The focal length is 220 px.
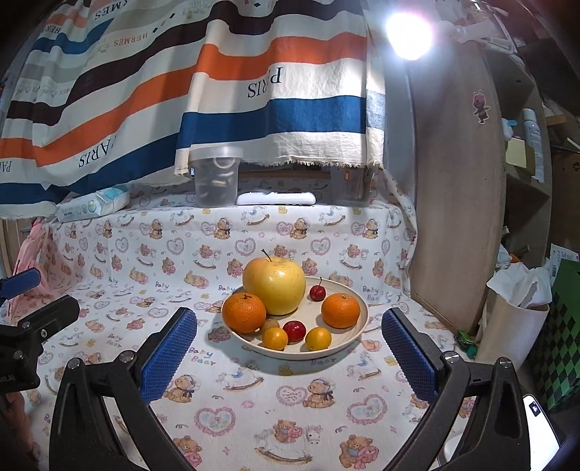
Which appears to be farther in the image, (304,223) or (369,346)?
(304,223)

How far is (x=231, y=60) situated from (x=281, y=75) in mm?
158

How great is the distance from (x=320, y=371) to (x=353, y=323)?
8.4 centimetres

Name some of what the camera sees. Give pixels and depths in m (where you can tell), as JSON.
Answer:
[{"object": "plate", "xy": [354, 333]}, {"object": "apple", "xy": [274, 287], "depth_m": 0.273}]

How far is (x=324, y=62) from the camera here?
11.31 inches

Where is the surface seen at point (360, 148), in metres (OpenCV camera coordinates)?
(0.111, -0.151, 0.316)

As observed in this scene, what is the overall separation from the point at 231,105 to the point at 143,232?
1.021 ft

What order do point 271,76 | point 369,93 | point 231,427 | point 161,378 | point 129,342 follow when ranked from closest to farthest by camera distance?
point 161,378 < point 231,427 < point 129,342 < point 369,93 < point 271,76

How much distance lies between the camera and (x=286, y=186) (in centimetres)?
50.7

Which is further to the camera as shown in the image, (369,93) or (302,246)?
(302,246)

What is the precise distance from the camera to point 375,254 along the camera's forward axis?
376 mm

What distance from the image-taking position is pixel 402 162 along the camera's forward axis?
40.3 cm

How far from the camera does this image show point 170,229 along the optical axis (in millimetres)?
361

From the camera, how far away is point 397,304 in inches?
12.91

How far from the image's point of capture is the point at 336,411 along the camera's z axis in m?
0.151

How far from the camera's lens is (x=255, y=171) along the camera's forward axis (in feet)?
1.688

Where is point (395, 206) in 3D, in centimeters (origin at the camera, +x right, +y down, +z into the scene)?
(20.8, -7.5, 39.9)

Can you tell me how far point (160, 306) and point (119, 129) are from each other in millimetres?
374
